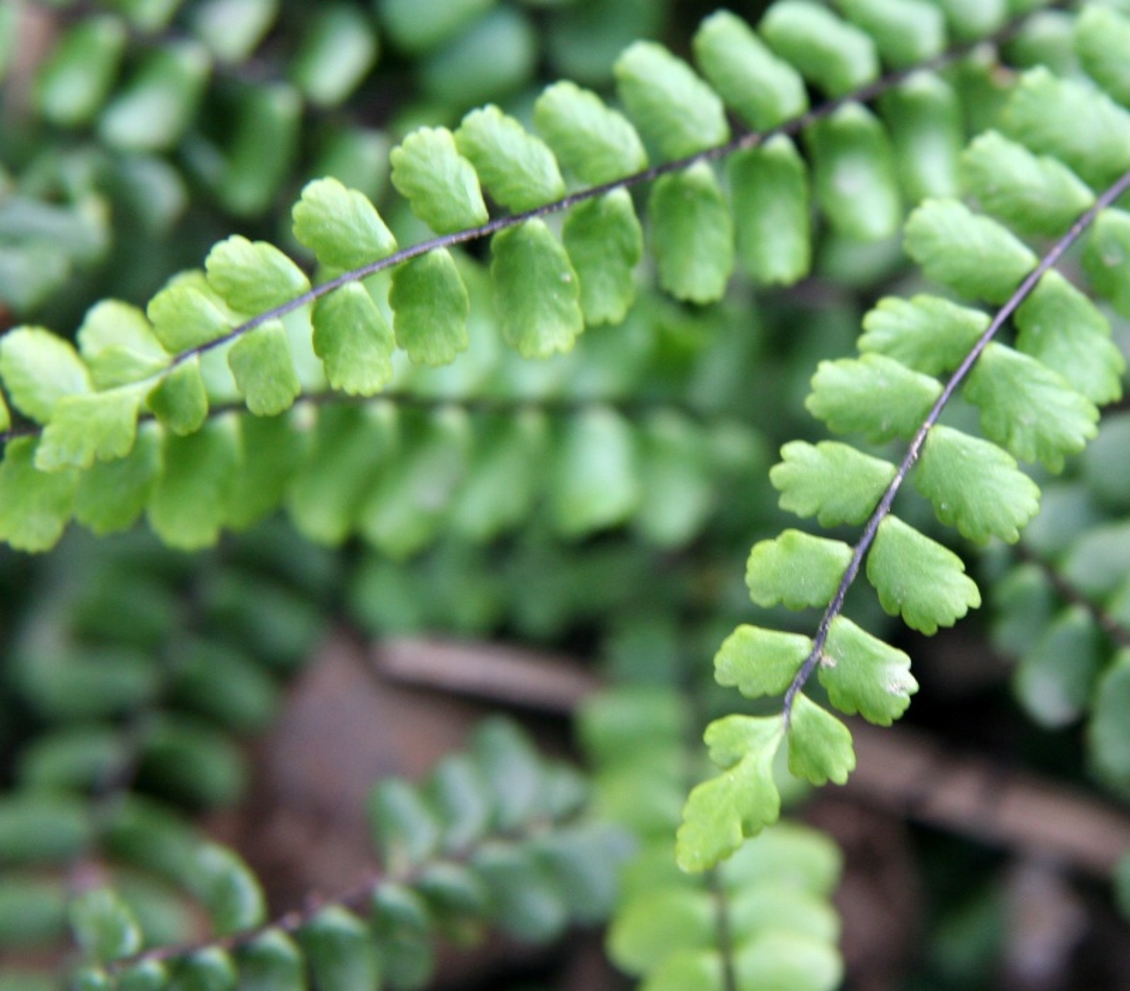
(1) Guess how far the green fern leaf at [732, 791] is from the lens. Report lengths in cm.
Solution: 8.8 cm.
